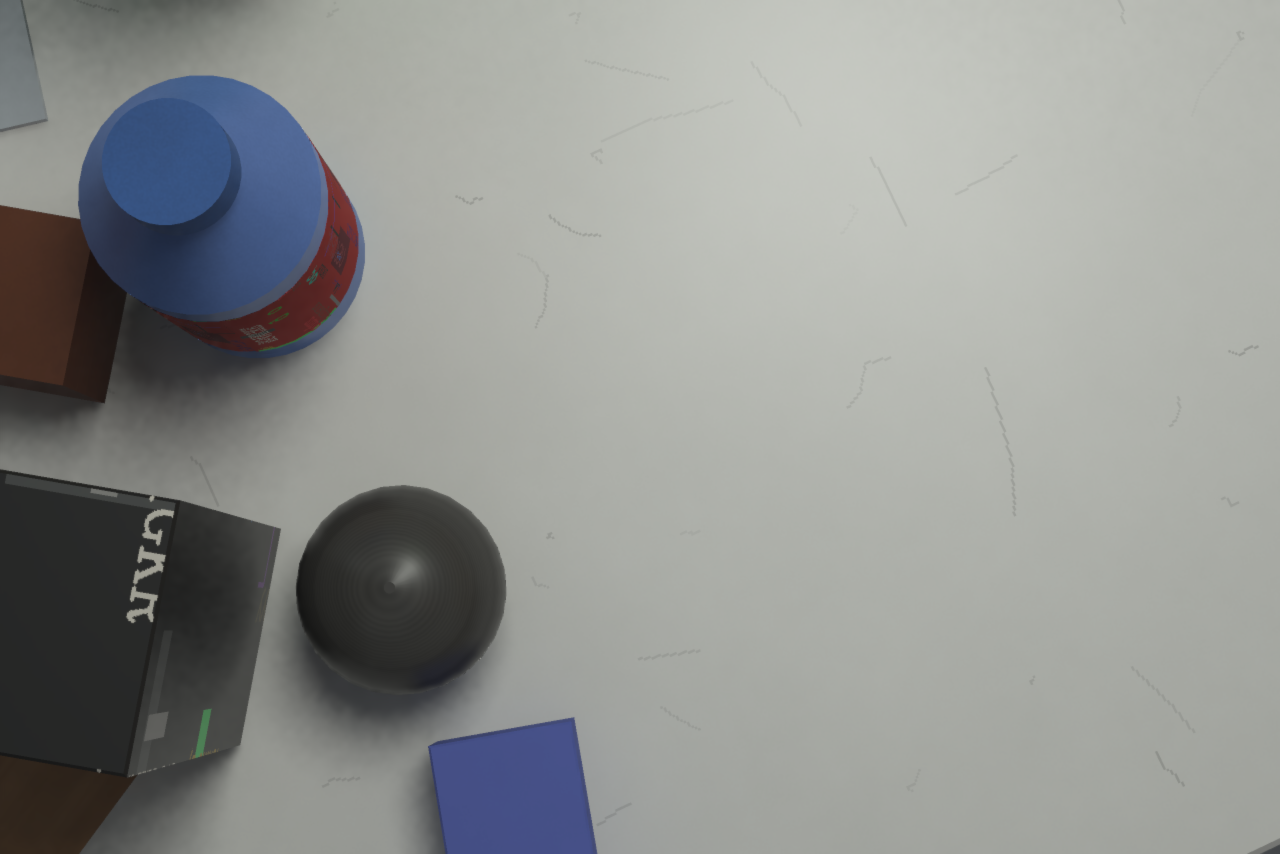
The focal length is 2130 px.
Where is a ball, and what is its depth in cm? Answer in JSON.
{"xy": [401, 590], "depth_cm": 55.0}
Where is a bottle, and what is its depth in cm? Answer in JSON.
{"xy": [221, 216], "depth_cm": 50.5}
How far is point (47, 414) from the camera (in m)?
0.611
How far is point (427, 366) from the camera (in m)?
0.613
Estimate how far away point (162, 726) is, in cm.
49.6
